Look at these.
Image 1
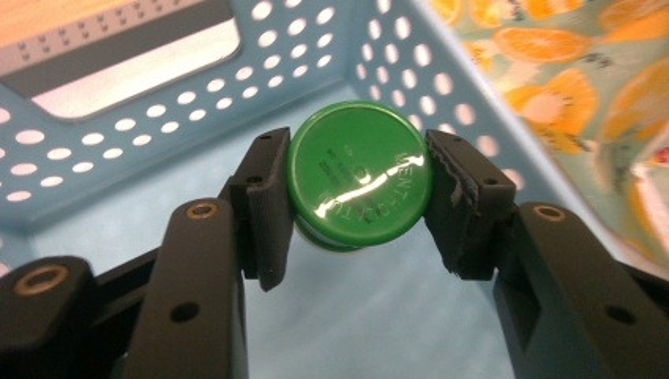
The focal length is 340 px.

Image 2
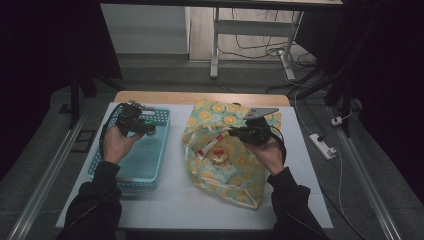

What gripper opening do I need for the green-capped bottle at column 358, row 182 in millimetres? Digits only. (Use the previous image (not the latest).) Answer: 34
